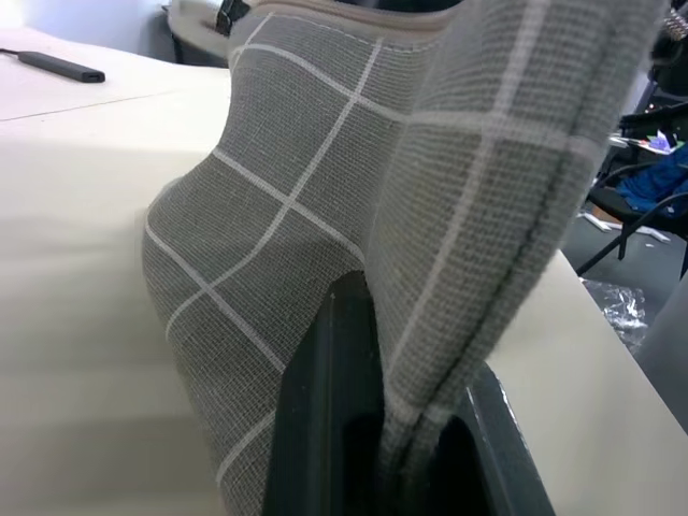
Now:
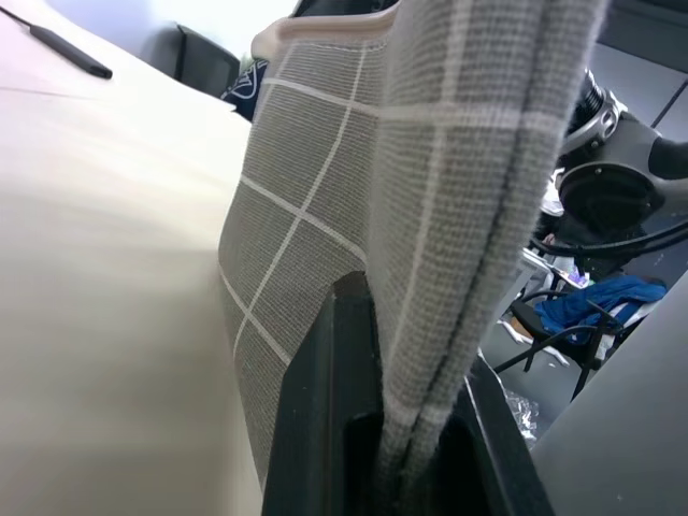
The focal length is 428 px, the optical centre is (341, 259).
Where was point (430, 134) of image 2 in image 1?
moved
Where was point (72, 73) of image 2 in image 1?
[64, 87]
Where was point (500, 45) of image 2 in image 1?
moved
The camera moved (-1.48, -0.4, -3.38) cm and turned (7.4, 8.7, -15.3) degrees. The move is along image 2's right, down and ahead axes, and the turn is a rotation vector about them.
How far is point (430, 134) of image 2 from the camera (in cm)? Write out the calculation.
In image 1: it moved, so can't triangulate
Depth ≈ 6.1 cm
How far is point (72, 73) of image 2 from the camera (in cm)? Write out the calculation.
In image 1: (64, 87)
Lens distortion: small
Without the rotation = (64, 87) rotated by (-7.4, -8.7, 15.3) degrees = (35, 55)
Disparity in x = 35 - 72 = -37 px
Pixels from centre = 35 - 341 = -306 px
Depth = (focal length · move right - pixels from centre · move ahead) / disparity = (428 · (-1.48) - (-306) · (-3.38)) / (-37) = (-633.44 - 1034.28) / (-37) = -1667.72 / (-37) = 45.1 cm
